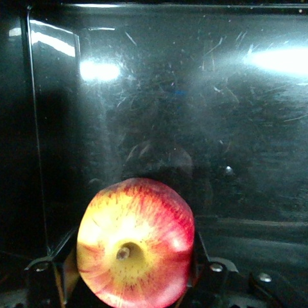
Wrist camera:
Prompt: From where this photo was taken, how far away is the surface at (89, 27), in inches? Roughly is fine.
Response: 7

Prompt: the surface at (145, 38) further from lens than the apple located at (135, 246)
(yes/no)
Response: yes

Prompt: Tell which is farther away: the surface at (52, 185) or the surface at (181, 270).
Response: surface at (52, 185)

Prompt: How far back from the lens is the surface at (203, 148), in inches? Roughly is fine.
Response: 7

Prompt: What's the distance from my viewpoint to the surface at (72, 10), in inches? Roughly is fine.
Response: 7

Prompt: Range to the surface at (92, 66), in inches? Roughly is fine.
Response: 7

Prompt: Straight-line distance, the apple located at (135, 246) to the surface at (203, 148), in inches? Roughly is fine.
Response: 3

